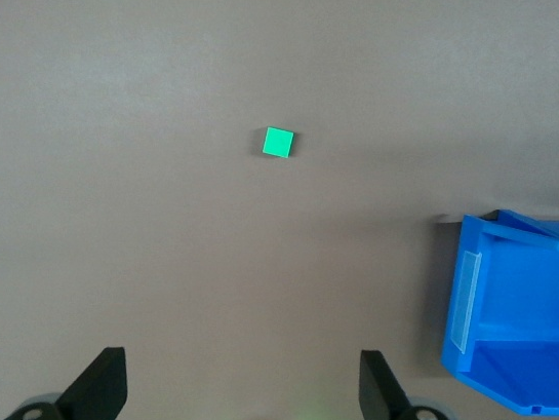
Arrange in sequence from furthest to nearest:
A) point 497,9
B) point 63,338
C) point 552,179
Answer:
point 63,338
point 552,179
point 497,9

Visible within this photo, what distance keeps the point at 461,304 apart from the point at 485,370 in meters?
0.106

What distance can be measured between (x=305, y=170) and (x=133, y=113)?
0.258m

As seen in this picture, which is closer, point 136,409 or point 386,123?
point 386,123

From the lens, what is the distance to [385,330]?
2.097ft

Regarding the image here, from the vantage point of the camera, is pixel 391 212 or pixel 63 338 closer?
pixel 391 212

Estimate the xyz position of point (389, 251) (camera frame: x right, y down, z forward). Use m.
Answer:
(0.167, 0.063, 0.611)

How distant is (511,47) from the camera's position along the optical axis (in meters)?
0.553

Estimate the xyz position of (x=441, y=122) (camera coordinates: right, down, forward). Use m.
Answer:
(0.229, -0.123, 0.571)

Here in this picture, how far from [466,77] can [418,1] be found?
0.120 m

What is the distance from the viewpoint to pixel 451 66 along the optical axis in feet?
1.822

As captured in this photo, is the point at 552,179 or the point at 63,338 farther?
the point at 63,338

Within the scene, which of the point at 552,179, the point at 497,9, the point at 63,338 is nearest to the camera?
the point at 497,9

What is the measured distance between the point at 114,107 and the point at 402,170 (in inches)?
16.66

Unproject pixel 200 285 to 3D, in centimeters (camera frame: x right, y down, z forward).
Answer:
(-12.5, 12.0, 61.9)

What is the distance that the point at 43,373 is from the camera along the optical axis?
65.1cm

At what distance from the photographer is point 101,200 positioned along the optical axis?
0.588 meters

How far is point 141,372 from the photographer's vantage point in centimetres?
64.9

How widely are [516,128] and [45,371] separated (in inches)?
32.87

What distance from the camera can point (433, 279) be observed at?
24.45 inches

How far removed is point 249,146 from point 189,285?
237 millimetres

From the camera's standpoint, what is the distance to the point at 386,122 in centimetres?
57.0

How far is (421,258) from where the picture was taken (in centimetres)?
61.4
